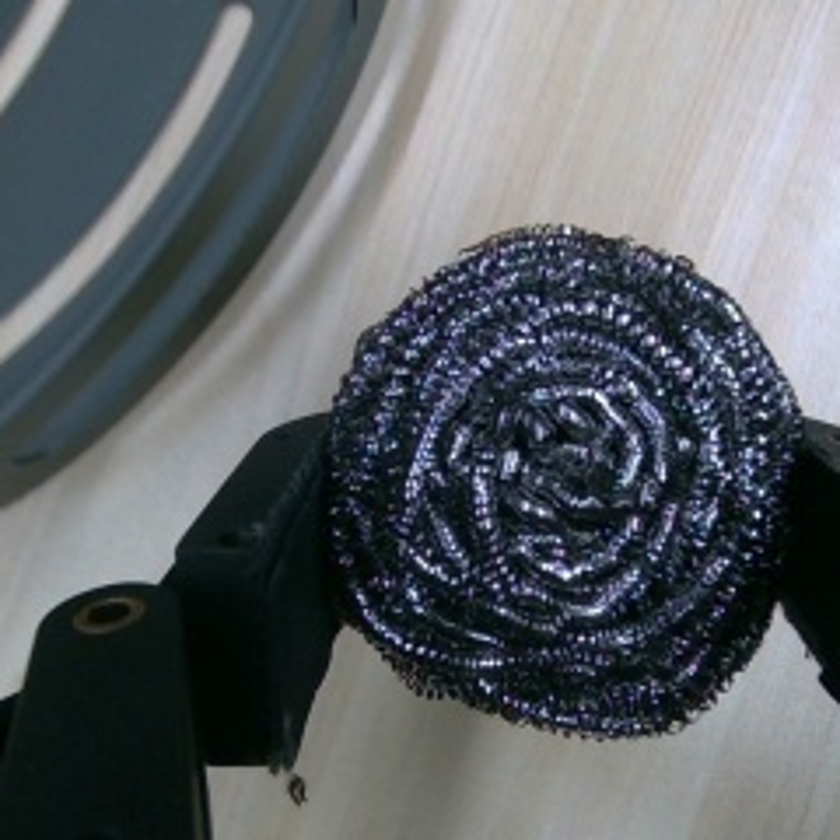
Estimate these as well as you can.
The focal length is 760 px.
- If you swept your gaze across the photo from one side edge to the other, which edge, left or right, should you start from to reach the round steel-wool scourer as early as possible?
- right
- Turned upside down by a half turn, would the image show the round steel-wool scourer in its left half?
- yes
